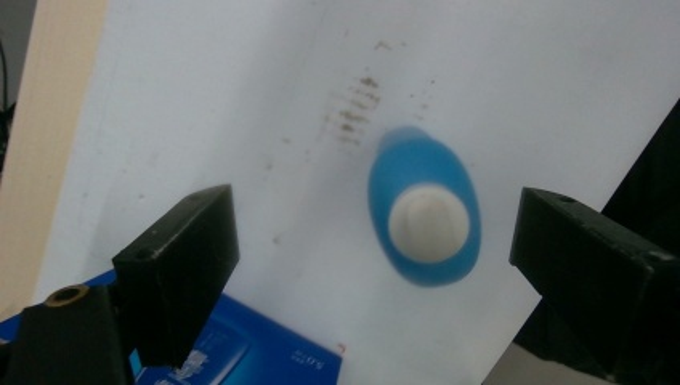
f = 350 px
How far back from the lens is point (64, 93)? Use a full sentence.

The z-distance from the camera to point (64, 93) is 0.367 metres.

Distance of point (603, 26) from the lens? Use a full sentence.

The range from the camera to point (603, 26) is 0.278 metres.

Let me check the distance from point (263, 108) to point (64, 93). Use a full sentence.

The Euclidean distance from point (263, 108) to point (64, 93) measures 0.225 metres.

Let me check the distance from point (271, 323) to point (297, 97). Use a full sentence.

The vector from point (271, 323) to point (297, 97) has a length of 0.235 metres.

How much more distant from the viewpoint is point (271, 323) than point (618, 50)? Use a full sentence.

How much farther point (271, 323) is than point (618, 50) from the camera: 0.088 metres.

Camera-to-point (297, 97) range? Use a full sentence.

The distance between the lens and point (297, 97) is 0.325 metres.

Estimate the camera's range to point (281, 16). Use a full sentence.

The distance from the camera to point (281, 16) is 0.313 metres.

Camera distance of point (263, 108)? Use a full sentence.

From the lens, point (263, 108) is about 0.331 metres away.

